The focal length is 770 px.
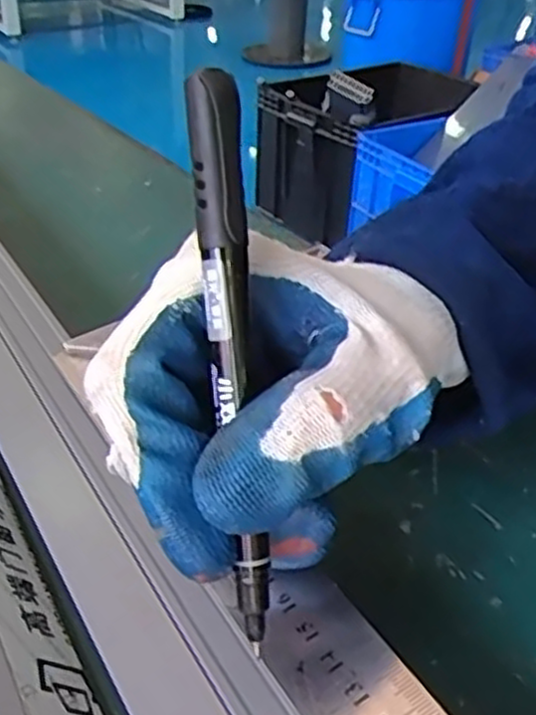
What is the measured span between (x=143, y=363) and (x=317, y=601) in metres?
0.092

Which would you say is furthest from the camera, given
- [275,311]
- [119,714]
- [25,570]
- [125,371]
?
[25,570]

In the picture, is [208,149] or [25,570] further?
[25,570]

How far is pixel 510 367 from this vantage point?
0.867 ft

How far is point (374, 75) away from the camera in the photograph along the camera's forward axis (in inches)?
104.40

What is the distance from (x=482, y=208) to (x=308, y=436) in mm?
142

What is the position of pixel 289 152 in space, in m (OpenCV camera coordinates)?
(0.063, -0.595, 2.234)

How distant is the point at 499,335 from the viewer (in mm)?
258

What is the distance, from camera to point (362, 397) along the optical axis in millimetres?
170

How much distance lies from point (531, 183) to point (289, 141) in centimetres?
202.2

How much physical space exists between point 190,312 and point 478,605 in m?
0.152

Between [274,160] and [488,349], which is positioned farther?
[274,160]

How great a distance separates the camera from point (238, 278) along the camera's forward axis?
172 millimetres

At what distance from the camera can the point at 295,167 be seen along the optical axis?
7.366ft

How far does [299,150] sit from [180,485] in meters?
2.152

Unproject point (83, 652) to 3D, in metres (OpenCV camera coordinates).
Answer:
(-0.056, 0.090, 0.232)

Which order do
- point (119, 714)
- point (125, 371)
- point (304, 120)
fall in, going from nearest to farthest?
point (125, 371), point (119, 714), point (304, 120)

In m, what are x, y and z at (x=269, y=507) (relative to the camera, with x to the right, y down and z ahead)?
(0.000, 0.032, 0.162)

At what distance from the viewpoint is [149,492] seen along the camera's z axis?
16.6 cm

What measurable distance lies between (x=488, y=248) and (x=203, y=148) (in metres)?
0.114

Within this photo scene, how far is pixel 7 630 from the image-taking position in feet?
0.705

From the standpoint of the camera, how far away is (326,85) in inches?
80.35

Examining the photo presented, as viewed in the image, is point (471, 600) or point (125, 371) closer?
point (125, 371)
